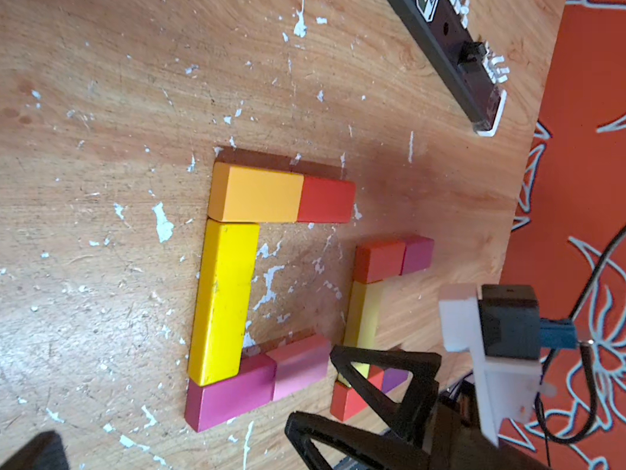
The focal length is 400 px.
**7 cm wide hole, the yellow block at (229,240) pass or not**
Yes.

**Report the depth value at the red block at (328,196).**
Looks like 27.2 cm.

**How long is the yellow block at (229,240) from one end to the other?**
About 9.0 cm, I think.

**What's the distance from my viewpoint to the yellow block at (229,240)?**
The camera is 22.3 cm from the yellow block at (229,240).

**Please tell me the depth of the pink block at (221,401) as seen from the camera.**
24.6 cm, roughly.

